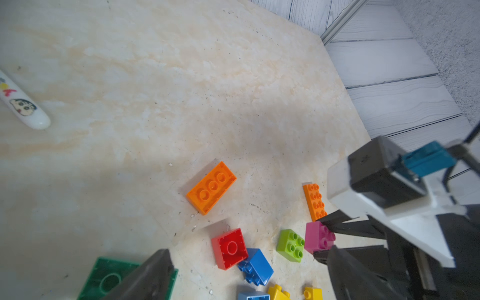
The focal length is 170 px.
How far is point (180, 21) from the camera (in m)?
0.29
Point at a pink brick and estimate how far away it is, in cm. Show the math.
Pixel: (319, 236)
Endpoints: (305, 236), (335, 239)
Size in the image = sqrt((335 - 305)**2 + (239 - 236)**2) = 30 px
Physical size ~ 3.3 cm
Distance = focal length * physical size / size in the image = 170 * 3.3 / 30 = 18.7 cm
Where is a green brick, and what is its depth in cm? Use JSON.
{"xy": [290, 245], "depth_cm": 23.3}
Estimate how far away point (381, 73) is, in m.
0.59
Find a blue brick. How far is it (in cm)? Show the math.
Pixel: (255, 267)
Endpoints: (245, 273), (266, 260)
Size in the image = sqrt((266 - 245)**2 + (273 - 260)**2) = 25 px
Physical size ~ 2.8 cm
Distance = focal length * physical size / size in the image = 170 * 2.8 / 25 = 19.0 cm
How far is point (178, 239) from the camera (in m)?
0.18
